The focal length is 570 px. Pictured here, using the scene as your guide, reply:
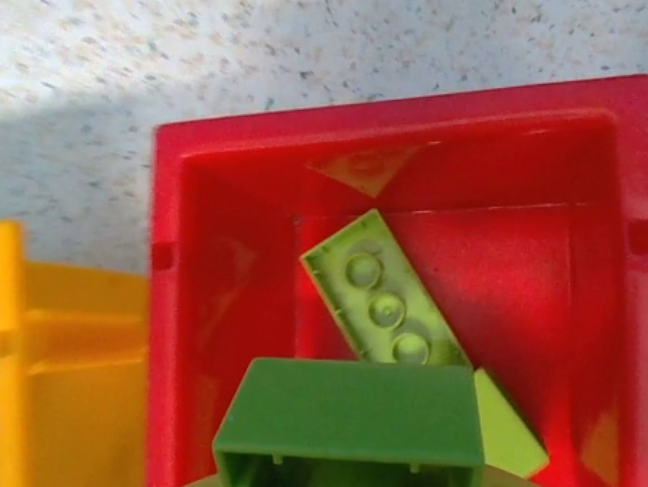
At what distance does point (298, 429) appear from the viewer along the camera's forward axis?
66 millimetres

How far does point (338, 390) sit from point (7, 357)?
0.401ft

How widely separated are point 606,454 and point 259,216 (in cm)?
11.8

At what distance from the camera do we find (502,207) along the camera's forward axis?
0.629 ft

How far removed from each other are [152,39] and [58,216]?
3.41 inches

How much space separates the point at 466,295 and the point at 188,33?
0.160 m

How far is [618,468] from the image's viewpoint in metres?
0.112

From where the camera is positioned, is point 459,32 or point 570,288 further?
point 459,32

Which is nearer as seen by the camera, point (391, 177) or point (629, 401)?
point (629, 401)

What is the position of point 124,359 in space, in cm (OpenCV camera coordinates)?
(-6.8, 4.0, 19.5)

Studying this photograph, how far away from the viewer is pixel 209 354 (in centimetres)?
15.2

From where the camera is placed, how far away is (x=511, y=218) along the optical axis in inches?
7.51

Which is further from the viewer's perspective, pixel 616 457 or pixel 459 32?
pixel 459 32

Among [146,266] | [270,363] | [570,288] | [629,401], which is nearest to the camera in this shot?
[270,363]

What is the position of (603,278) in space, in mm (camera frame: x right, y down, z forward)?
(68, 8, 133)

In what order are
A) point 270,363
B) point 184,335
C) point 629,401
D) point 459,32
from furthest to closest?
point 459,32, point 184,335, point 629,401, point 270,363

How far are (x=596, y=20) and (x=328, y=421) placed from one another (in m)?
0.188

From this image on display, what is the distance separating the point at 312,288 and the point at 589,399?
101 millimetres

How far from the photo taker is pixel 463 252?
0.195 m

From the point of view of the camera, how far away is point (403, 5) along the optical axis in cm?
22.0

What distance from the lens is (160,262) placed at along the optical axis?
0.472ft

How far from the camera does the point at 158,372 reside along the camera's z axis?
0.459 ft

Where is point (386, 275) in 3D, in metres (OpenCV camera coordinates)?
(0.021, 0.011, 0.192)
